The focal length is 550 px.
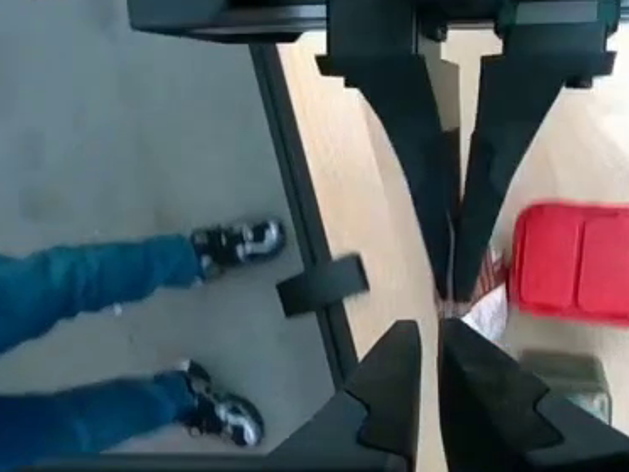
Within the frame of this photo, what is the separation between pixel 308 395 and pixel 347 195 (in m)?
0.986

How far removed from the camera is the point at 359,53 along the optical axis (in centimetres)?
13.9

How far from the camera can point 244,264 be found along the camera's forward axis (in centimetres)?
133.9

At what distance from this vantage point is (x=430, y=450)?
0.311 m

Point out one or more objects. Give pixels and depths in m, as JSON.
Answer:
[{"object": "red box", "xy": [599, 263], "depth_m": 0.204}]

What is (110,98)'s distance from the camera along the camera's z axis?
154.6 cm

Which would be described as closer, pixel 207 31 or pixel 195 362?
pixel 207 31

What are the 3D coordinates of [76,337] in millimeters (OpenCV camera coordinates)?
(-649, 281, 1579)

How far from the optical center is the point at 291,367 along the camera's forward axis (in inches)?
50.05

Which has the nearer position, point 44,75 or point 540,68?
point 540,68

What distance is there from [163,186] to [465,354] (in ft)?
4.708

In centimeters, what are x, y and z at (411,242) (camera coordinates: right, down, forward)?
(5.8, 0.4, 32.0)

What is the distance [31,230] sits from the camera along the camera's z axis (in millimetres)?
1659

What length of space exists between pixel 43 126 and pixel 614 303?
68.44 inches

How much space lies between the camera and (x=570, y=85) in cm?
12.5

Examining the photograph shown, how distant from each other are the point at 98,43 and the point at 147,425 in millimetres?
1036

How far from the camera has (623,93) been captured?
0.272 metres

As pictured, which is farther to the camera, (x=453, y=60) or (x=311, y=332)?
(x=311, y=332)
